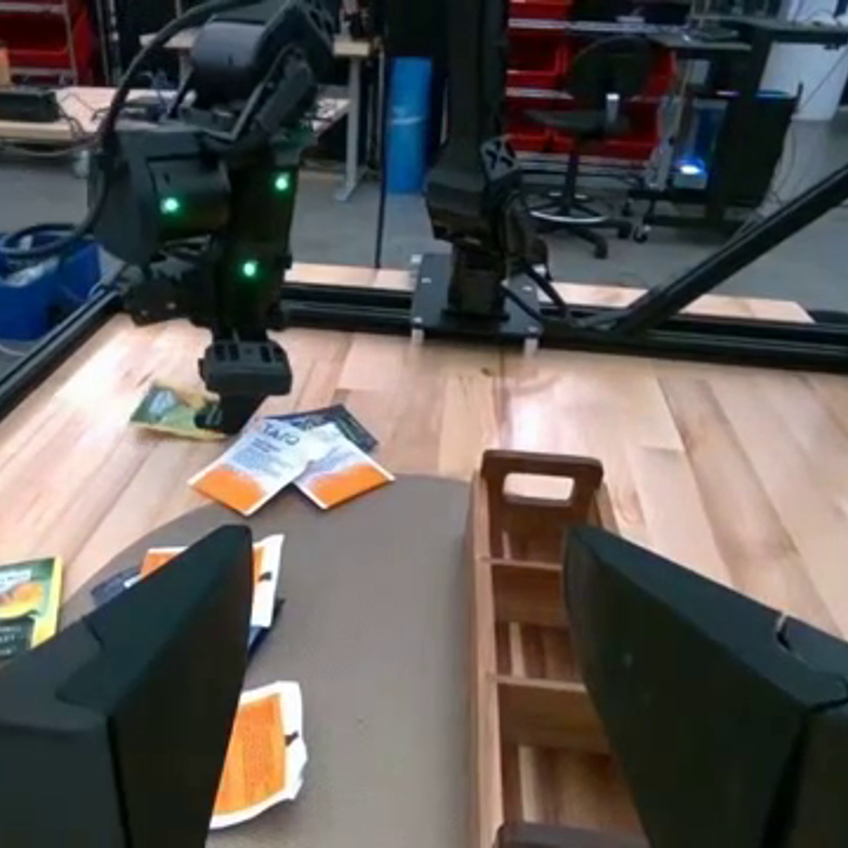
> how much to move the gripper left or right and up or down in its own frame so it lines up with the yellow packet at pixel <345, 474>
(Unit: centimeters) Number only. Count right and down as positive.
(-1.0, 15.3)
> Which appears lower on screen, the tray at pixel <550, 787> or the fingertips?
the tray at pixel <550, 787>
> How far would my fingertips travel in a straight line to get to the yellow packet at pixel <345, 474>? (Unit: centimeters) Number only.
41.9
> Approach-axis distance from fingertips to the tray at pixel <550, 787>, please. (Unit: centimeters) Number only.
16.5
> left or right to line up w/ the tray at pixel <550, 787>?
right
